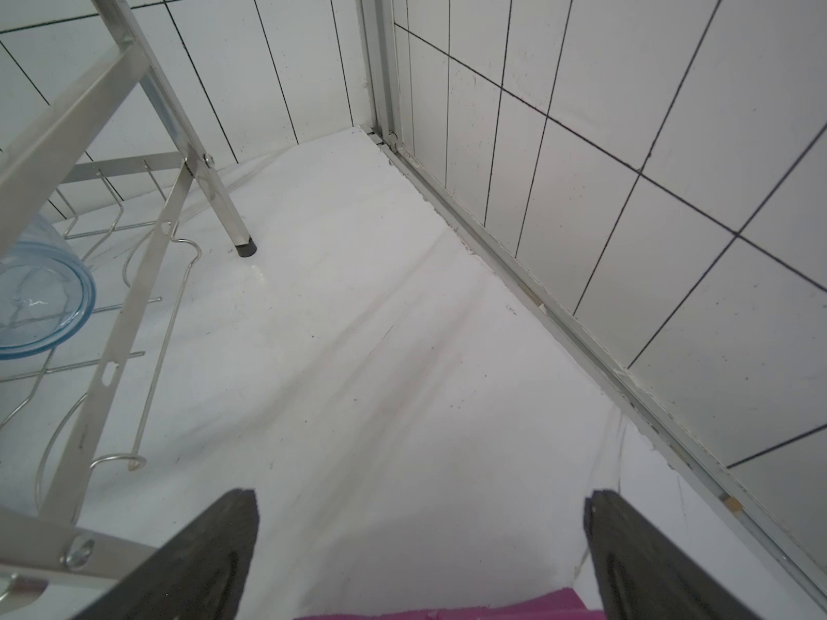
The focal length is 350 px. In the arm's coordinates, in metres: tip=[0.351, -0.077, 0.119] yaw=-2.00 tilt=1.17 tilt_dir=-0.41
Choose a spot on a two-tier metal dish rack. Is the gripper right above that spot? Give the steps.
Two-tier metal dish rack: at (75, 135)
Where the gripper would land: (436, 563)
Gap right in the picture ≈ -0.140 m
Gap up in the picture ≈ 0.114 m
Picture right, in the arm's axes = (cos(yaw), sin(yaw)) = (cos(-2.00), sin(-2.00)) = (-0.416, -0.909)
Picture up, in the arm's axes = (-sin(yaw), cos(yaw)) = (0.909, -0.416)
Move = gap right × picture right + gap up × picture up = -0.140 × (-0.416, -0.909) + 0.114 × (0.909, -0.416) = (0.162, 0.080) m
Goal = tip + move = (0.351, -0.077) + (0.162, 0.080) = (0.513, 0.003) m
Distance to move = √(0.162² + 0.080²) = 0.181 m
Lined up (within 0.02 m)? 0.181 ≥ 0.02, so no
